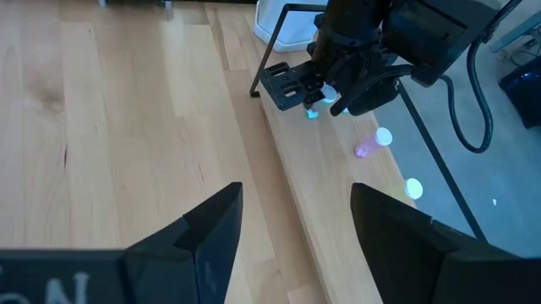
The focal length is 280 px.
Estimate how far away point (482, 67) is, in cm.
239.1
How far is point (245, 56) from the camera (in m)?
0.512
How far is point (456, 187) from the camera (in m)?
1.710
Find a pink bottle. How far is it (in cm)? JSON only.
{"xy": [380, 139], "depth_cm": 38.7}
